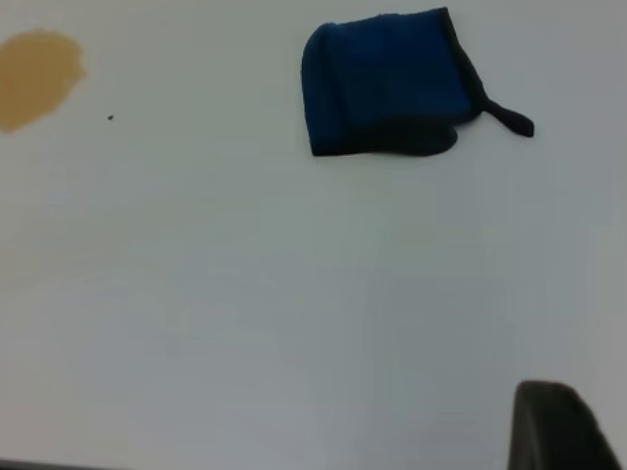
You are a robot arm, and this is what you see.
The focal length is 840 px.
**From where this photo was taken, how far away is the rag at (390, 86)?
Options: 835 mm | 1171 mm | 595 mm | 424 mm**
595 mm

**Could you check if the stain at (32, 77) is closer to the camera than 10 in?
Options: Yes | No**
No

